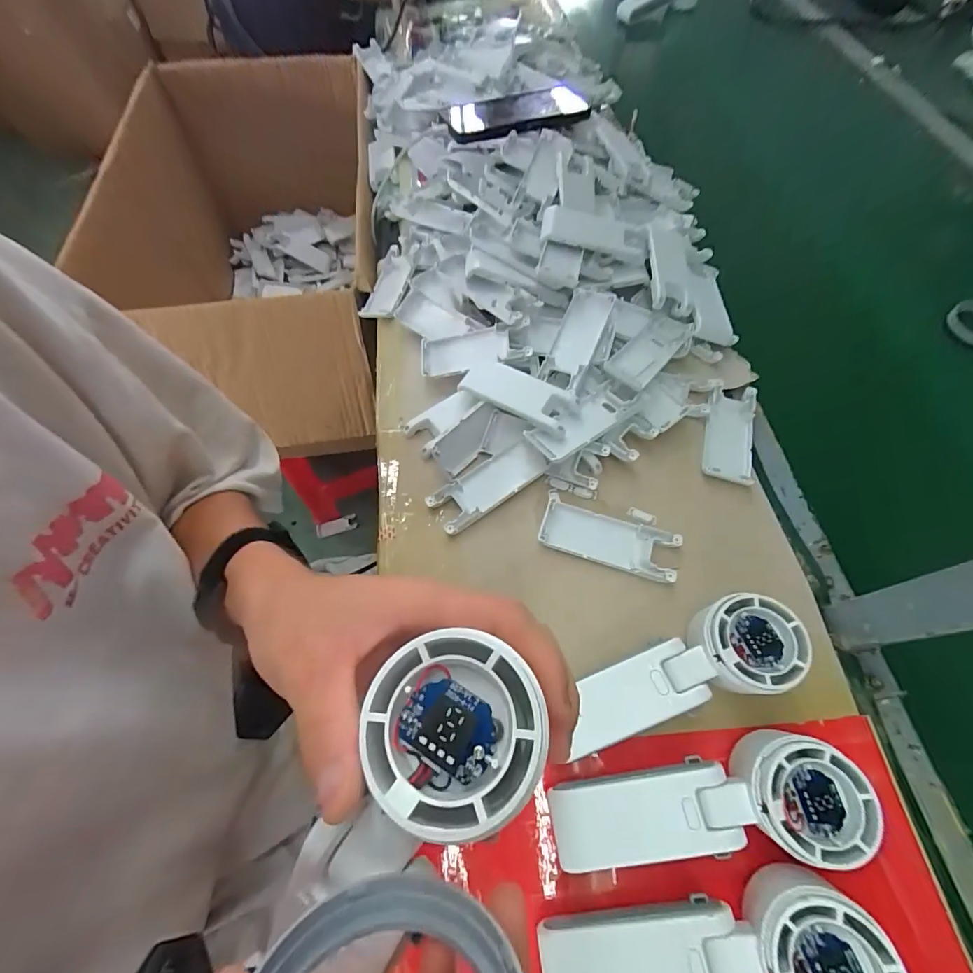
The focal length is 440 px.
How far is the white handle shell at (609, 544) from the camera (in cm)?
34.4
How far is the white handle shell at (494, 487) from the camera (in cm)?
37.0
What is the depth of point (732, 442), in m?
0.37
